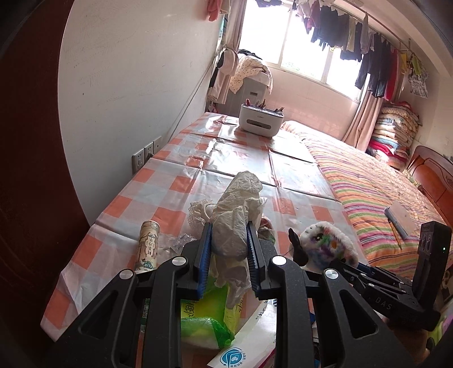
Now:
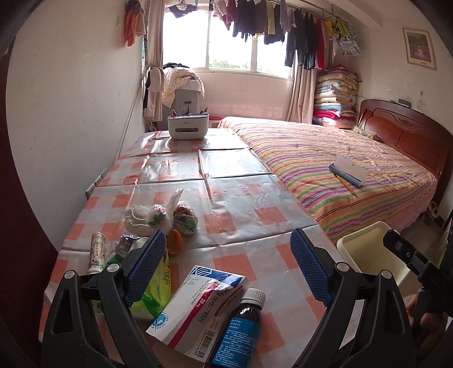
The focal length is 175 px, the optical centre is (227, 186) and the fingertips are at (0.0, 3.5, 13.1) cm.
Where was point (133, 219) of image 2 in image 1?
[205, 219]
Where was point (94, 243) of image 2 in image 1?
[147, 235]
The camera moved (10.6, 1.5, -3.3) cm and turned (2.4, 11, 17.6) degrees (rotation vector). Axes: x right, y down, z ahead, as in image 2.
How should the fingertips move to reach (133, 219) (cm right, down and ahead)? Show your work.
In image 1: (205, 219)
Lens distortion: too large to triangulate
Depth ≈ 27.6 cm
Right of the camera ≈ -16.8 cm
Down from the camera ≈ 6.0 cm
From the fingertips = (right, down, depth) - fingertips = (-16.8, 6.0, 27.6) - (0.0, 3.5, 13.1) = (-16.8, 2.5, 14.5) cm
Is that point where the fingertips would close? no
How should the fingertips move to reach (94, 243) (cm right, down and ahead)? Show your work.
In image 1: (147, 235)
Lens distortion: too large to triangulate
Depth ≈ 22.3 cm
Right of the camera ≈ -22.8 cm
Down from the camera ≈ 9.8 cm
From the fingertips = (right, down, depth) - fingertips = (-22.8, 9.8, 22.3) - (0.0, 3.5, 13.1) = (-22.8, 6.3, 9.2) cm
Is that point where the fingertips would close? no
